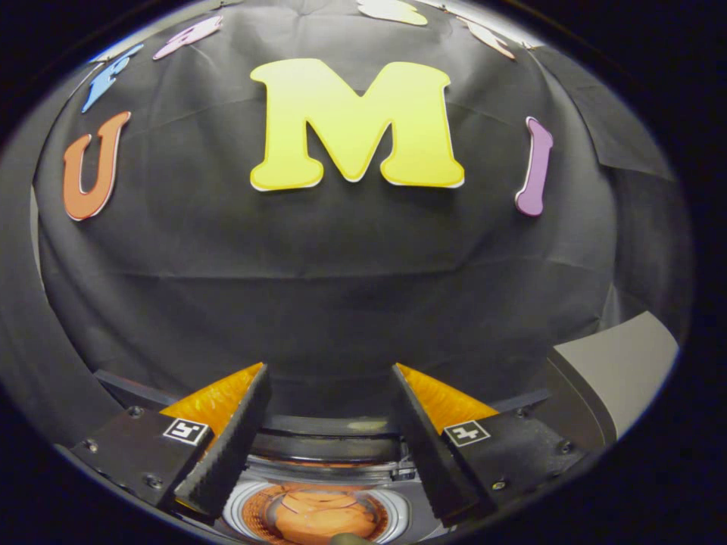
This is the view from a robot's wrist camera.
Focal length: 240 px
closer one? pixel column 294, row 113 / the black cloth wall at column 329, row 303 Looks like pixel column 294, row 113.
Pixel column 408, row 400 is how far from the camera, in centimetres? The depth is 10.5 centimetres.
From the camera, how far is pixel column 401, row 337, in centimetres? About 50.9 centimetres.
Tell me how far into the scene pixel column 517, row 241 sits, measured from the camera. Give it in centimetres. I'd say 46.7 centimetres.
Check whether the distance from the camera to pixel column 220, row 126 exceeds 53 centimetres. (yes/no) No
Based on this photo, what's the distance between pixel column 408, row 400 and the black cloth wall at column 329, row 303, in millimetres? Close to 357 millimetres.
